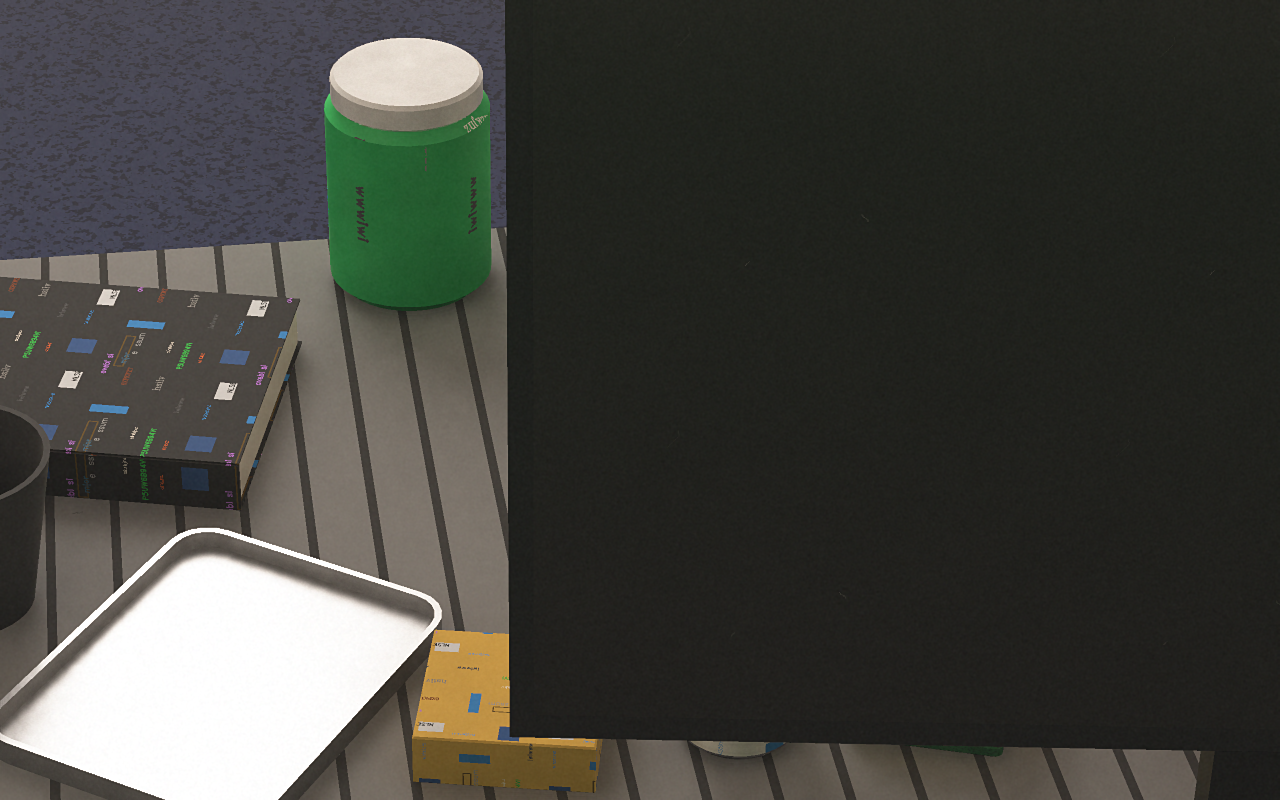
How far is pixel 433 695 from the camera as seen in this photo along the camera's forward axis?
4.859ft

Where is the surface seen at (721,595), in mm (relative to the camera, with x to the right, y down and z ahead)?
(29, 70, 1234)

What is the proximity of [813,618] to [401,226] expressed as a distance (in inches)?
22.51

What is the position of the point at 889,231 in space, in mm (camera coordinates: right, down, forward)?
(84, -56, 1150)

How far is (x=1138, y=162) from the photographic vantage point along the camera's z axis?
113.5cm

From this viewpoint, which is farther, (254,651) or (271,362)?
(271,362)

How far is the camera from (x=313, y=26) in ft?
11.334

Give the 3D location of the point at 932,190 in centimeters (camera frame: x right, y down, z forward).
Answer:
(9.7, -7.0, 114.1)

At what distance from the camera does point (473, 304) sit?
179.6 cm

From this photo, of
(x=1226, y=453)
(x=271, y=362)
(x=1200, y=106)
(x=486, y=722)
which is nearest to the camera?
(x=1200, y=106)

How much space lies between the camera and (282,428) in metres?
1.696

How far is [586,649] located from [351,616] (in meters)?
0.334

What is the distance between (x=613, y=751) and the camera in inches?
58.69

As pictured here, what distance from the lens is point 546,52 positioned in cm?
111.5

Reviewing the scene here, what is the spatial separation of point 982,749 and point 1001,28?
46.9 cm

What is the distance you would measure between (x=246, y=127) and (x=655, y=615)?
2.101 meters

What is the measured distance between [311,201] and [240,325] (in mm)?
1449

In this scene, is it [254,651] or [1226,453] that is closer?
[1226,453]

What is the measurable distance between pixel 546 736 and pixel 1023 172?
29.0 centimetres

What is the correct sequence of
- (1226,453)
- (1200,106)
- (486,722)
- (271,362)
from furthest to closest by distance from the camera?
(271,362), (486,722), (1226,453), (1200,106)

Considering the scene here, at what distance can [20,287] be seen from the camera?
1752 millimetres

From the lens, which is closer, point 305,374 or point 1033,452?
point 1033,452

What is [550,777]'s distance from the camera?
1463 mm
